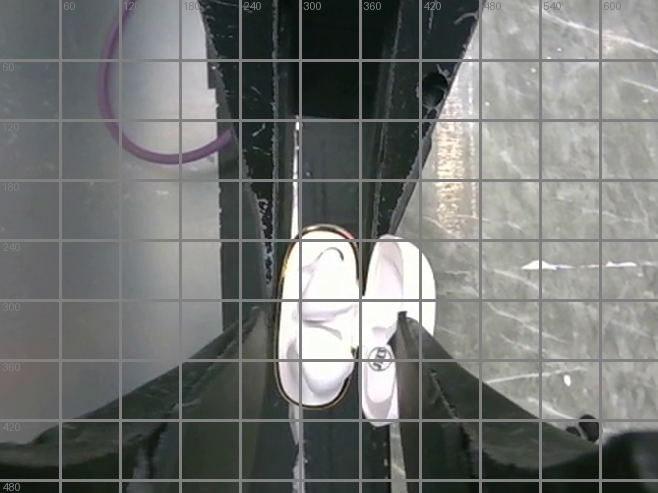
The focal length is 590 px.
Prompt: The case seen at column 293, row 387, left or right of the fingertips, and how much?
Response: left by 1.1 centimetres

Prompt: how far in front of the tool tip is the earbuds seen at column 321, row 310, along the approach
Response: 0.8 centimetres

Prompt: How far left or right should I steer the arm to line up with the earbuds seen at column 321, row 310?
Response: left by 0.2 centimetres

